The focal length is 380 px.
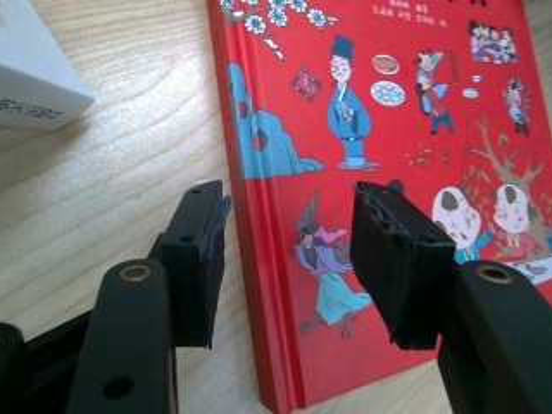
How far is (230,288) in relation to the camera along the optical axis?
0.117 metres

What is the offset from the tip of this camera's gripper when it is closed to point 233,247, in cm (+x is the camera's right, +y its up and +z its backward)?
(-1.6, -0.6, -0.6)

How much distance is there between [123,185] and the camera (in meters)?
0.106

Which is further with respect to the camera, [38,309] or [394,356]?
[394,356]

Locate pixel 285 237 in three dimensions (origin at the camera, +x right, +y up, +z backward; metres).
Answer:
(0.003, -0.009, -0.117)

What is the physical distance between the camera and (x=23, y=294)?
3.58 inches

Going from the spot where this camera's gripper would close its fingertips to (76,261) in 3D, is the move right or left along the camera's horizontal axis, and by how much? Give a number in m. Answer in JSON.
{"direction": "left", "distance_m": 0.056}

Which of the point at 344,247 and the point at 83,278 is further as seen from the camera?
the point at 344,247

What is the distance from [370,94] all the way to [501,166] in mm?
78

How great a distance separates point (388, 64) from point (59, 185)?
0.411ft

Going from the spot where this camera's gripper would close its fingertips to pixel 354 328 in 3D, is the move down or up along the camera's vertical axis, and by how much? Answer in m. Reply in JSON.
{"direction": "down", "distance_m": 0.032}

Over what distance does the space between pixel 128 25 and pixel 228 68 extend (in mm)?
34

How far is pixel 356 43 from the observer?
0.467 feet

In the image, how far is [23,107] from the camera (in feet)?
0.252

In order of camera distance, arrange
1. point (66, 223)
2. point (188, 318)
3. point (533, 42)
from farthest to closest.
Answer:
point (533, 42) → point (66, 223) → point (188, 318)

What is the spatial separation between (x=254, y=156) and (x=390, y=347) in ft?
0.263

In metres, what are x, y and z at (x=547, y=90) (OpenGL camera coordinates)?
(0.156, 0.067, -0.224)

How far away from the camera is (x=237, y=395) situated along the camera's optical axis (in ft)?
0.372

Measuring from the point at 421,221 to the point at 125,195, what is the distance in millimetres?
79

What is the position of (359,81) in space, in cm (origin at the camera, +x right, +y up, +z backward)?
(3.1, 4.6, -14.1)

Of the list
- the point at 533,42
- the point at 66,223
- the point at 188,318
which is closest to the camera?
the point at 188,318

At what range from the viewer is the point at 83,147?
10.3 cm

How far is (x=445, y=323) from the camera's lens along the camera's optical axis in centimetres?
7.4

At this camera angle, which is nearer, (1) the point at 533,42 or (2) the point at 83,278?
(2) the point at 83,278

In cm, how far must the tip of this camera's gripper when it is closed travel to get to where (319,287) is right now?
2.2

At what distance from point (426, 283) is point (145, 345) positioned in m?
0.052

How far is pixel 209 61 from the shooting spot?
125 millimetres
